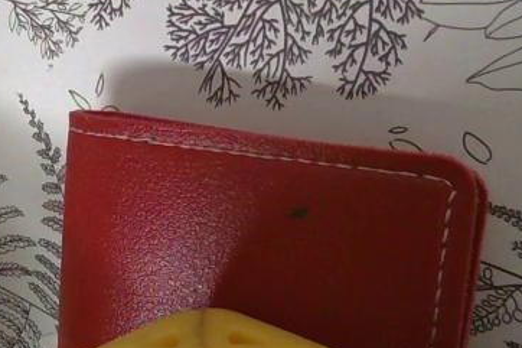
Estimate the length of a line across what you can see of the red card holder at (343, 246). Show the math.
Real span ≈ 7.2 cm
Edges: (64, 233), (472, 293)
Apparent span = sqrt((472 - 64)^2 + (293 - 233)^2) = 412 px
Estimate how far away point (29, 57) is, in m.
0.134
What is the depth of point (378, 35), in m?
0.094
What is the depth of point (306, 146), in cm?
8.6
